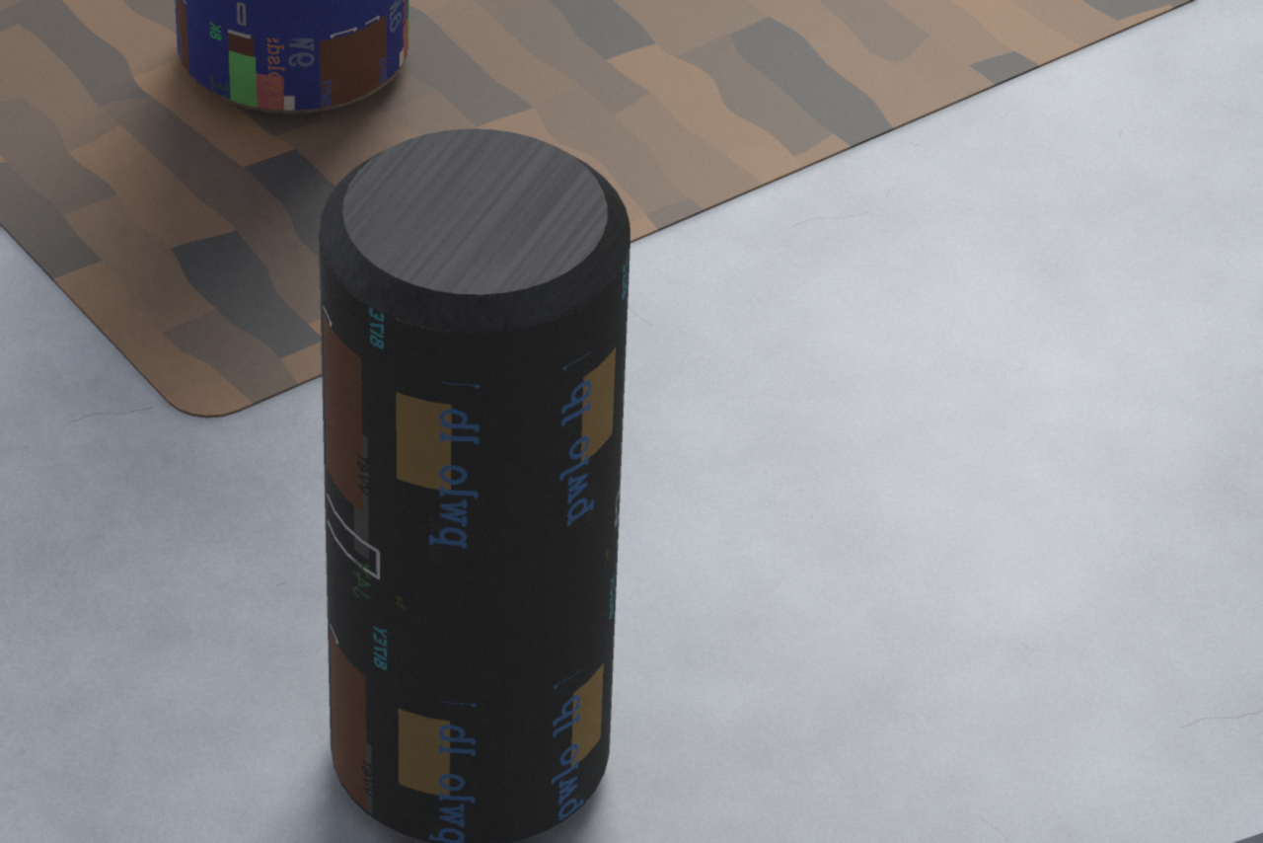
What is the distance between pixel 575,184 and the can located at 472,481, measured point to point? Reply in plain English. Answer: 0.054 m or so.
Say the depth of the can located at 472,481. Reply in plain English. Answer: Roughly 0.719 m.
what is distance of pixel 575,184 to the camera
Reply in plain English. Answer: 0.720 m from the camera.
